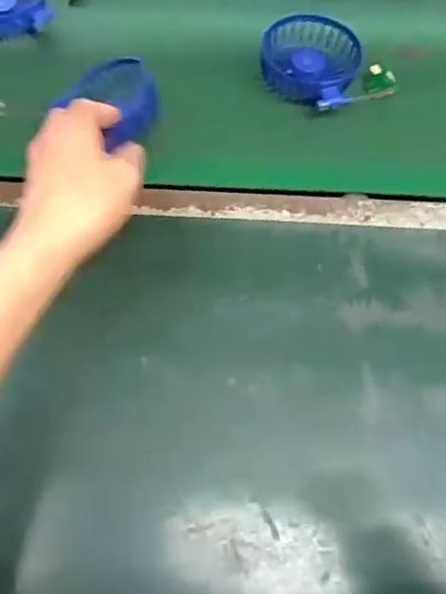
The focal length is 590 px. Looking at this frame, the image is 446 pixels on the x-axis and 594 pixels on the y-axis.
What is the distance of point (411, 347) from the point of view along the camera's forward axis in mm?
434

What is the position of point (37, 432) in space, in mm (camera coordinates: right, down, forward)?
(-127, 92, 397)

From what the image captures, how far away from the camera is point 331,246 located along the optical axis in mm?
451

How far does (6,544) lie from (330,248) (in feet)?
0.986

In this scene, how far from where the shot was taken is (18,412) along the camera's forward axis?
0.392 metres

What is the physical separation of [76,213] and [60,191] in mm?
17

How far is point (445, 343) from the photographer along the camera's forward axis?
1.428ft

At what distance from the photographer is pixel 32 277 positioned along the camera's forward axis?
0.294 meters

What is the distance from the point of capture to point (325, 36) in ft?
1.757

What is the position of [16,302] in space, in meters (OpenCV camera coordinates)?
(-0.104, 0.003, 0.287)

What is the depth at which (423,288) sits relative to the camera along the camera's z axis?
45.0cm

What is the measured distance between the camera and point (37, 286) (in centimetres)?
29.8

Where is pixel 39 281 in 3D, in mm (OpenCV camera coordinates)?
(-96, -9, 298)

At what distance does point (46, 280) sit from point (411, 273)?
0.907 feet

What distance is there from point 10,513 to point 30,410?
2.55 inches

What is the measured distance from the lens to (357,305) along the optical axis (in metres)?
0.443

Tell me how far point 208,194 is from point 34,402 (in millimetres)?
215
